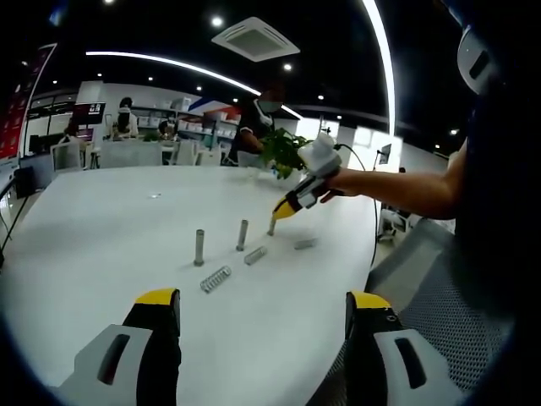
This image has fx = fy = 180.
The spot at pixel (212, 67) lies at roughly 299.1 cm from the camera.
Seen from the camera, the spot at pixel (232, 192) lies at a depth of 70.5 cm.
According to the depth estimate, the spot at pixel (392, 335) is 5.1 cm from the camera.
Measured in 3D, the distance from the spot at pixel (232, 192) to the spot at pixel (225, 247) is 41.2 cm.
